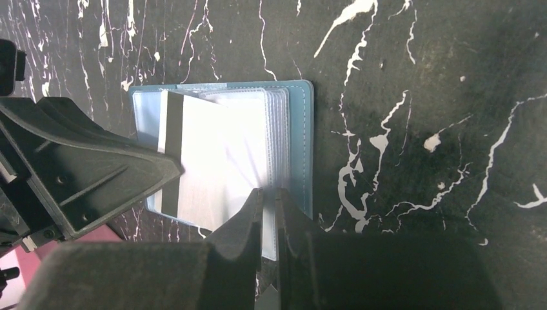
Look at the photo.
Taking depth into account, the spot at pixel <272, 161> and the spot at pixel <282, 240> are 6.9 centimetres apart.
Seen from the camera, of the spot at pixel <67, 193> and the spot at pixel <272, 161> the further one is the spot at pixel <67, 193>.
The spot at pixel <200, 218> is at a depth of 18.3 centimetres.
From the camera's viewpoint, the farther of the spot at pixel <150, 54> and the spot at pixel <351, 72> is the spot at pixel <150, 54>.
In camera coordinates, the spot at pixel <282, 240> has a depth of 7.9 centimetres.
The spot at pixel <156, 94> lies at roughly 19.0 centimetres from the camera.
